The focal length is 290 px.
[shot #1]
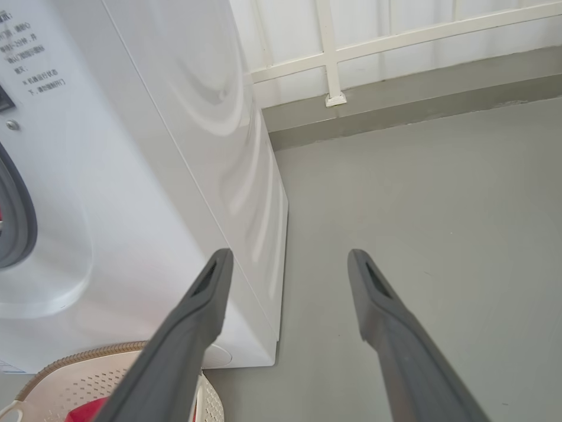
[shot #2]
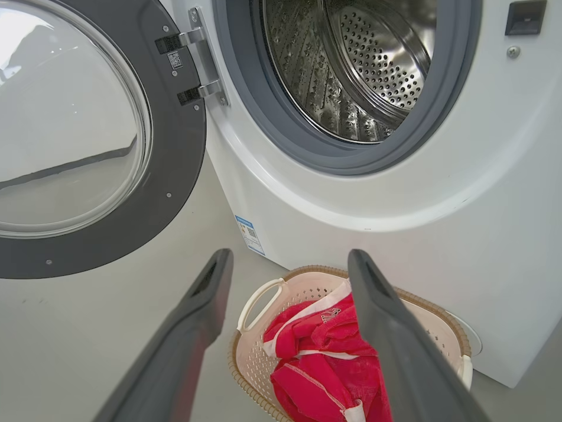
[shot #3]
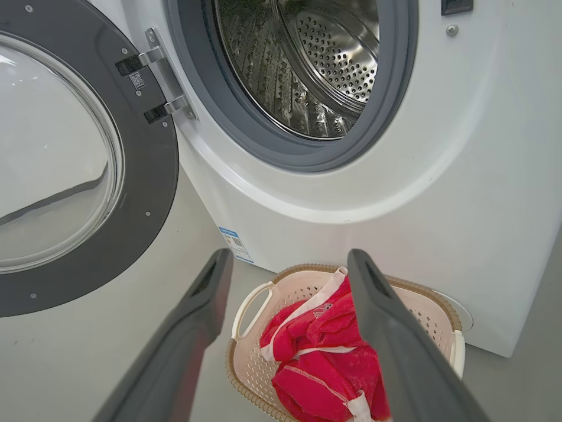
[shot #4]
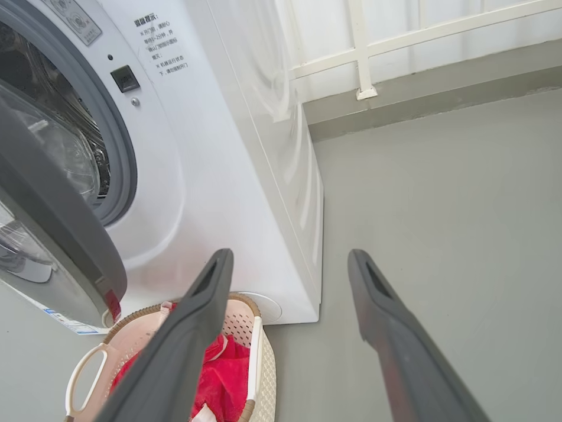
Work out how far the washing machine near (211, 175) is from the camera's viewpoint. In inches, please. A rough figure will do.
13 inches
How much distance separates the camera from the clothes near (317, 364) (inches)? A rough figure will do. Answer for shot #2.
16 inches
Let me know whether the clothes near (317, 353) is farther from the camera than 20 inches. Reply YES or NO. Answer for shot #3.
NO
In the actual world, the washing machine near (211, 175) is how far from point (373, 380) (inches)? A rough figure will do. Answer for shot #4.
15 inches
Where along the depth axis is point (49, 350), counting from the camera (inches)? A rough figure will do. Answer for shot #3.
28 inches
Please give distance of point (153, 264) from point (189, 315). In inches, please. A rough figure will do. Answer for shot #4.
16 inches
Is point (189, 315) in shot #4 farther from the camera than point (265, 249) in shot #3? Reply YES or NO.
NO
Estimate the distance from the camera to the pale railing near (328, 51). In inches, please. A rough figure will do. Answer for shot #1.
36 inches
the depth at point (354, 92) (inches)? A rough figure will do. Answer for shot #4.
43 inches
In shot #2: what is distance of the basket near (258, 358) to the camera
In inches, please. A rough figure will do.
17 inches
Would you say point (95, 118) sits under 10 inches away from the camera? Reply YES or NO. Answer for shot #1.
YES
